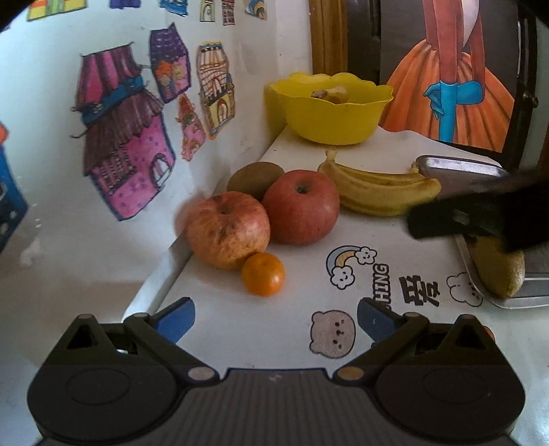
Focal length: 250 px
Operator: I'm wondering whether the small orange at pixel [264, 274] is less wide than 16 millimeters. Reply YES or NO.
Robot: NO
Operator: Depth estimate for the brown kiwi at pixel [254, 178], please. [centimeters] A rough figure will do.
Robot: It's about 24 centimeters away.
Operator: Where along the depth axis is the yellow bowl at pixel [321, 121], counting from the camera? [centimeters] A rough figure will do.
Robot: It's about 36 centimeters away.
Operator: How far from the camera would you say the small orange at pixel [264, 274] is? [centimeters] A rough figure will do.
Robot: Roughly 18 centimeters from the viewpoint.
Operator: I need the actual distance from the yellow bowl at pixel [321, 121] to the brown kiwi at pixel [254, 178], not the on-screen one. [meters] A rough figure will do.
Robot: Somewhere around 0.19 meters.
